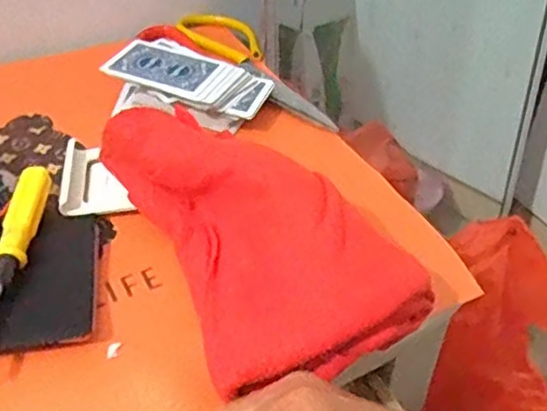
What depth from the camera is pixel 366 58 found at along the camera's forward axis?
1348mm

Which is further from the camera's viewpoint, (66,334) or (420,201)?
(420,201)

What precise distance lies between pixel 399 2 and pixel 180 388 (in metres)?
1.031

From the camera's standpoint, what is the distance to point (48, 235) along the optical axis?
415 millimetres

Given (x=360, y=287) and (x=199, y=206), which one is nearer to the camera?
(x=360, y=287)

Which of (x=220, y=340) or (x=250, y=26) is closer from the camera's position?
(x=220, y=340)

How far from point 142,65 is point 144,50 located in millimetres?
26

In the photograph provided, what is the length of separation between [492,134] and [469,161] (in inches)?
3.75

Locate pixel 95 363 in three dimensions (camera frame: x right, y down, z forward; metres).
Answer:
(-0.094, 0.084, 0.356)

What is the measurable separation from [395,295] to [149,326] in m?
0.138

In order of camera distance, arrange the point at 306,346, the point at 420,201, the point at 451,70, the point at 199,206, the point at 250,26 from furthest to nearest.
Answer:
the point at 420,201
the point at 451,70
the point at 250,26
the point at 199,206
the point at 306,346

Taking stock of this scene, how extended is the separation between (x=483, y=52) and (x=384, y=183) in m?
0.675

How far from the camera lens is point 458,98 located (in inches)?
45.68

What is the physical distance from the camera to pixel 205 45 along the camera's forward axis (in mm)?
620

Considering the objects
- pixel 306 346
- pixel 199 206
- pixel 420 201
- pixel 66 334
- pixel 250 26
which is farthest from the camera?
pixel 420 201

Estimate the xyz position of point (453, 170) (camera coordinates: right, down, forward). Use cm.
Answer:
(34.1, -6.6, 124.1)

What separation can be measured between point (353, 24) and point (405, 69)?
0.165 metres

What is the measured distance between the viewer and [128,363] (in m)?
0.356

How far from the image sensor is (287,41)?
51.69 inches

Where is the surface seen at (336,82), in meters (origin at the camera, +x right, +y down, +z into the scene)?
(0.136, -0.265, 1.408)

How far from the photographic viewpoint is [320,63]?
1.330 m

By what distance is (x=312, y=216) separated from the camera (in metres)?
0.357

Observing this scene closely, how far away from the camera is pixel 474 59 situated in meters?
1.085
